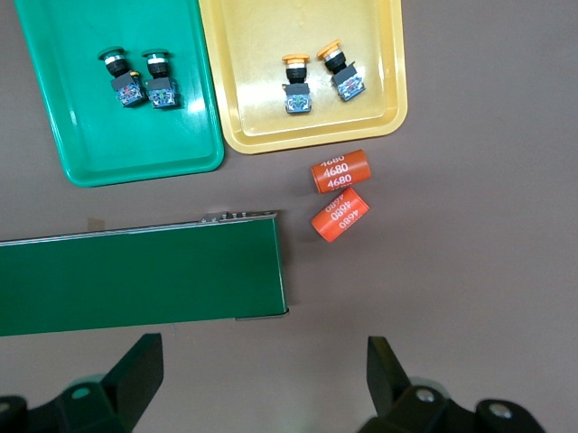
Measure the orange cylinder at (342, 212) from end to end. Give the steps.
Real size ≈ 8.0 cm
Opposite edges: (319, 233), (359, 197)
Apparent size = √((359 − 319)² + (233 − 197)²) = 54 px
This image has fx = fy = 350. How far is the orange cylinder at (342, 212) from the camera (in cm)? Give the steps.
Depth = focal length × real size / apparent size = 350 × 8.0 / 54 = 51.9 cm
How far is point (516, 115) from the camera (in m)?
0.510
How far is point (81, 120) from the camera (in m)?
0.539
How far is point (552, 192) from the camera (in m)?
0.536
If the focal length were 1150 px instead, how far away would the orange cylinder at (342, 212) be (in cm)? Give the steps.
Depth = focal length × real size / apparent size = 1150 × 8.0 / 54 = 170.4 cm
